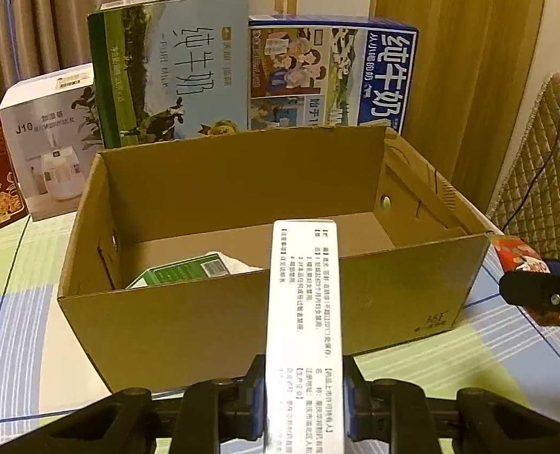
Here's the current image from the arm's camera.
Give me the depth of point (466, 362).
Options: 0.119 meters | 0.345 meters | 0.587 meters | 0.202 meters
0.345 meters
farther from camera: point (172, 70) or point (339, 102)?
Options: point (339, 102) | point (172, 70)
point (339, 102)
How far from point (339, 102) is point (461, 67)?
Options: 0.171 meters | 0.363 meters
0.363 meters
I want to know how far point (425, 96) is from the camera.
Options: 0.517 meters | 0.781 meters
0.781 meters
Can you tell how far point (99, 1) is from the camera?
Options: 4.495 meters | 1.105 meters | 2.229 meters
1.105 meters
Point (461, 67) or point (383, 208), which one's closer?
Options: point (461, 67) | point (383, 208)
point (383, 208)
